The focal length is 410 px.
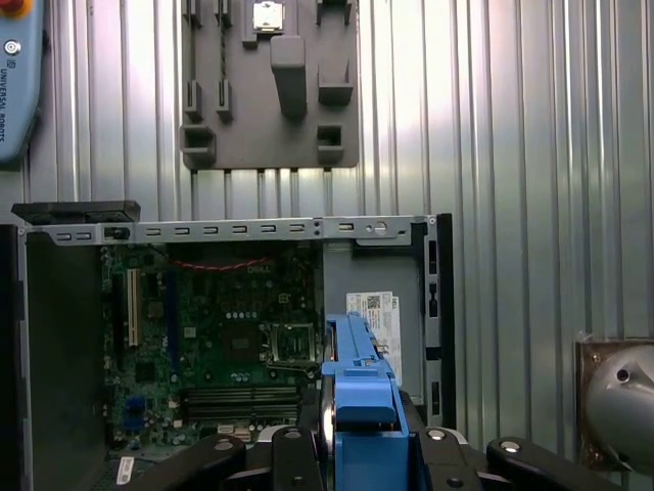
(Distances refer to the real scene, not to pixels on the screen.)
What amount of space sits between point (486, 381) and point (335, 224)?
31.2cm

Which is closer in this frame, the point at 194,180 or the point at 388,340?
the point at 388,340

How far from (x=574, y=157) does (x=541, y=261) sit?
0.135 metres

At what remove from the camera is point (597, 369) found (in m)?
0.480

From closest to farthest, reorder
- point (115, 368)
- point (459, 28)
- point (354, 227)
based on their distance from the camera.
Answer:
point (354, 227)
point (115, 368)
point (459, 28)

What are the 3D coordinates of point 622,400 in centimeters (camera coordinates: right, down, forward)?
(32.9, 16.6, 44.5)

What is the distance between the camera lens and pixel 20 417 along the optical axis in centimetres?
30.8

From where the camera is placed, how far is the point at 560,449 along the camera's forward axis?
1.602 feet

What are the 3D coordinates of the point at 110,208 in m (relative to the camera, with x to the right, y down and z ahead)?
(-0.174, -0.034, 0.323)

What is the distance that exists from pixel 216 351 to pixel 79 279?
16.1 cm

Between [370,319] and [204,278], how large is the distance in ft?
0.730

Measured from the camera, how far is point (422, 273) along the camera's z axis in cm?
32.0

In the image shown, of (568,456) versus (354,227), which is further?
(568,456)

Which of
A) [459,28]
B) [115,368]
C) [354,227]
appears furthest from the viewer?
[459,28]

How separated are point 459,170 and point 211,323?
1.128ft

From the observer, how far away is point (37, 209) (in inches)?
12.62

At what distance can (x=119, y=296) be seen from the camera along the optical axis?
1.492ft

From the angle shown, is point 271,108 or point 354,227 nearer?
point 354,227

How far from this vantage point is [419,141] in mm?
485

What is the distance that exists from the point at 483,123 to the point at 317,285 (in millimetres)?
281

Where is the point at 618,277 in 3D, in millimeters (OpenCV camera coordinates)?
(360, 33, 493)

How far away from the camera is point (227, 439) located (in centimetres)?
10.5

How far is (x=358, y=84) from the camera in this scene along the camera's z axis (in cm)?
48.3
